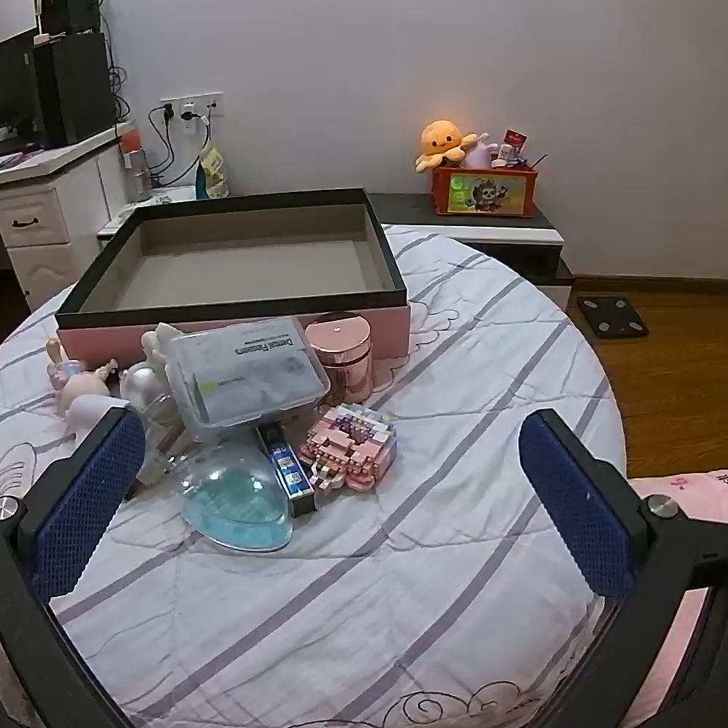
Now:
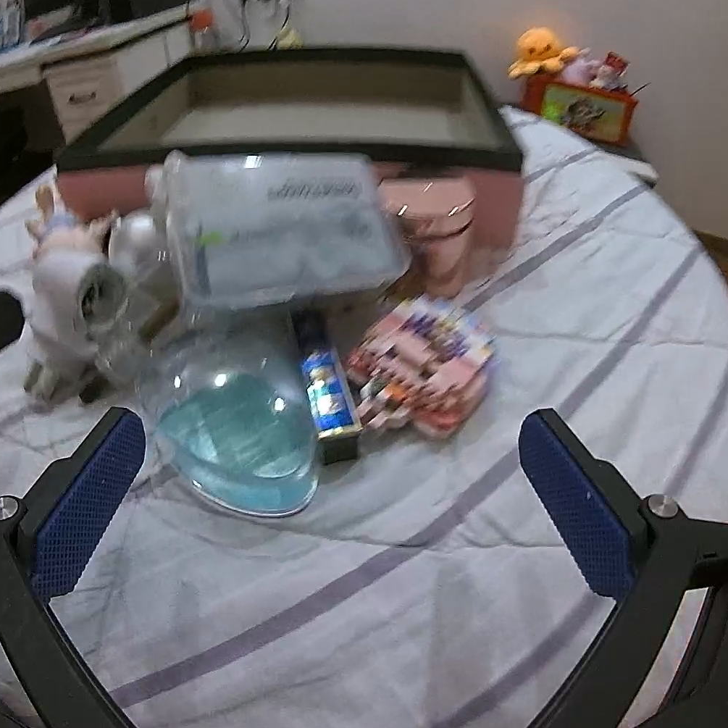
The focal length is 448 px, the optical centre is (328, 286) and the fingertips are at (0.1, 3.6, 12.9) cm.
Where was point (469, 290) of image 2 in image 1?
[375, 393]
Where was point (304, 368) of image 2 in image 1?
[272, 459]
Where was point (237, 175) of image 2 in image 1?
[215, 342]
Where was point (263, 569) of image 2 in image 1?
[271, 582]
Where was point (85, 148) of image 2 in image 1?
[76, 306]
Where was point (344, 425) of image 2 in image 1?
[303, 489]
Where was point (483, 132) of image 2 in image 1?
[381, 262]
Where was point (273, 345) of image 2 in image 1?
[250, 447]
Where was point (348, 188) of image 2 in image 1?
[285, 340]
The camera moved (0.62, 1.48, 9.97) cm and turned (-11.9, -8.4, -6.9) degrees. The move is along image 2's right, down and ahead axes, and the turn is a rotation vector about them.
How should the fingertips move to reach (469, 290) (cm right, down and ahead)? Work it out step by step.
In image 1: (375, 393)
Lens distortion: too large to triangulate
Depth ≈ 21.3 cm
Right of the camera ≈ 6.9 cm
Down from the camera ≈ 0.2 cm
From the fingertips = (right, down, depth) − fingertips = (6.9, 0.2, 21.3) − (0.1, 3.6, 12.9) = (6.8, -3.4, 8.4) cm
Would closing now pinch that exact spot? no
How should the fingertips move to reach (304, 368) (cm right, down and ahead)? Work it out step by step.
In image 1: (272, 459)
Lens distortion: too large to triangulate
Depth ≈ 16.7 cm
Right of the camera = (x − centre x) × depth / focal length = (304 − 328) × 16.7 / 448 = -0.9 cm
Down from the camera = (y − centre y) × depth / focal length = (368 − 286) × 16.7 / 448 = 3.1 cm
From the fingertips = (right, down, depth) − fingertips = (-0.9, 3.1, 16.7) − (0.1, 3.6, 12.9) = (-1.0, -0.5, 3.8) cm
Would closing now pinch that exact spot? no
